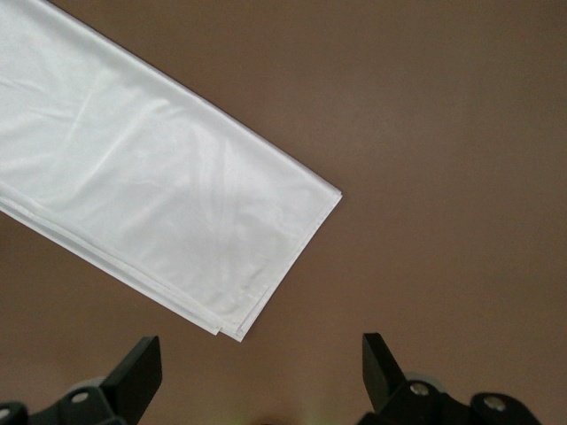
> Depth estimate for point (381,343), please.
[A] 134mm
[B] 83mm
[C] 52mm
[A]
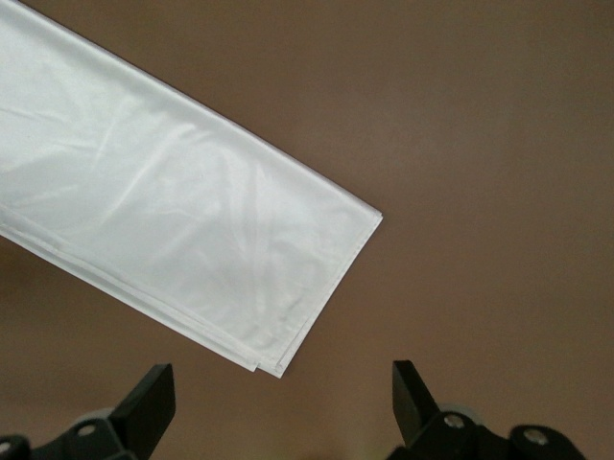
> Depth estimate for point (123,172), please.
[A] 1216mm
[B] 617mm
[B]
